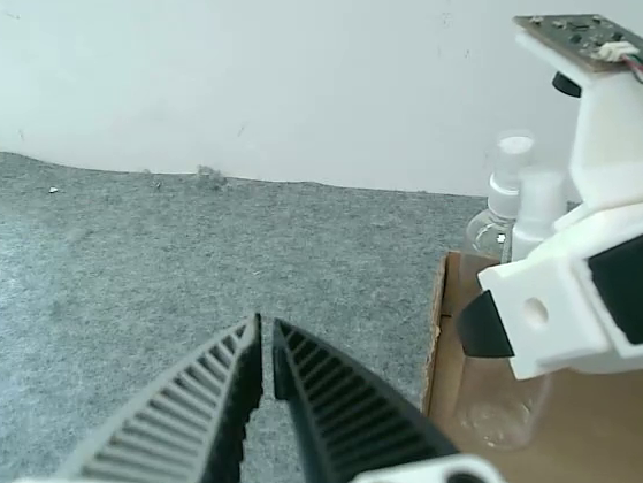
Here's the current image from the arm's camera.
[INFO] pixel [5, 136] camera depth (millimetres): 648
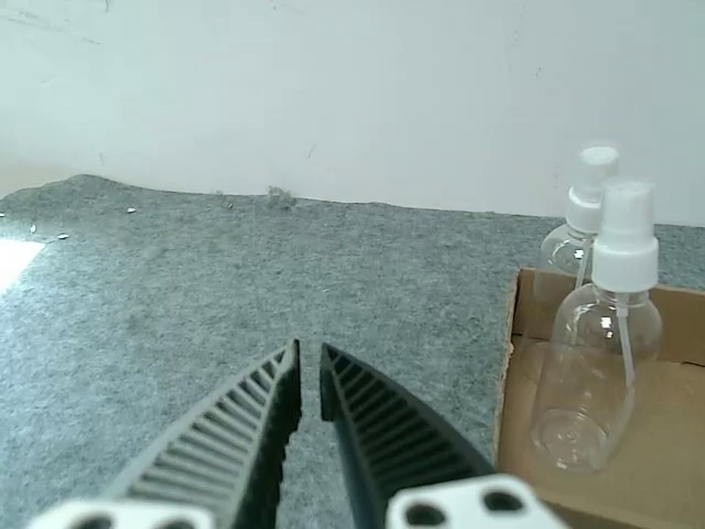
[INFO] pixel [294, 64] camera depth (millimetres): 495
